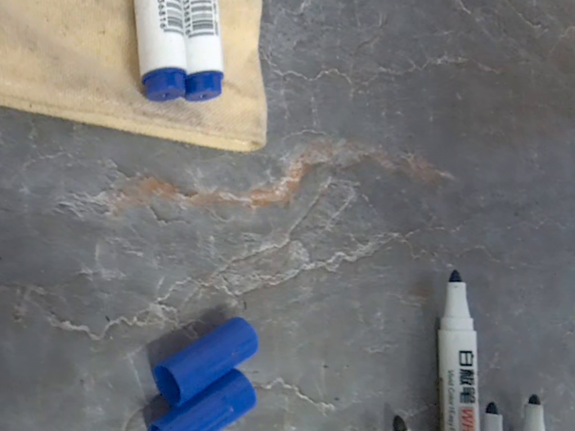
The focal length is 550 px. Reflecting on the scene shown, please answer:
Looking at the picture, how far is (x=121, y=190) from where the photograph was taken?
0.17 m

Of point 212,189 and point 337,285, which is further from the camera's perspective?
point 337,285

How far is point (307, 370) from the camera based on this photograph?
0.704 ft

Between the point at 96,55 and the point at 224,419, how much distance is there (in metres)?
0.11

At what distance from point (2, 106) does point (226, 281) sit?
0.09m

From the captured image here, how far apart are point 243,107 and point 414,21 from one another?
0.388 ft

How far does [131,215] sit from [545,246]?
242 mm

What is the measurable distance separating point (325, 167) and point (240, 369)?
0.271ft

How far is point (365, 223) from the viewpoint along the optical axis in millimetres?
246

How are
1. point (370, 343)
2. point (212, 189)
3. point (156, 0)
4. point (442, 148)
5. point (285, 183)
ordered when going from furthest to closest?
point (442, 148), point (370, 343), point (285, 183), point (212, 189), point (156, 0)

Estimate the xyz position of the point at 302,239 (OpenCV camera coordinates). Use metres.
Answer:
(0.004, 0.009, 0.221)

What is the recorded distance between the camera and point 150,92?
0.548 ft

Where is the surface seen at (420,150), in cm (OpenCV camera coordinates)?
(5.2, -2.5, 27.7)

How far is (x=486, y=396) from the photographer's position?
291 millimetres

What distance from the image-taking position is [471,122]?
307mm

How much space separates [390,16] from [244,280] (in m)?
0.14

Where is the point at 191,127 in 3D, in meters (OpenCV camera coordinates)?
(-0.031, -0.026, 0.182)

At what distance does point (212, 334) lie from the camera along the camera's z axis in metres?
0.18

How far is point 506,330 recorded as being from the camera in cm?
30.8

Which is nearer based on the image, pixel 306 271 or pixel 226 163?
pixel 226 163

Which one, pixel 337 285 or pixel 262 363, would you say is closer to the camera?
pixel 262 363

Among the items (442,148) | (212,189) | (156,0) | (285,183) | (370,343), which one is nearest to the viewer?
(156,0)

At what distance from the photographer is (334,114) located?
0.24 m
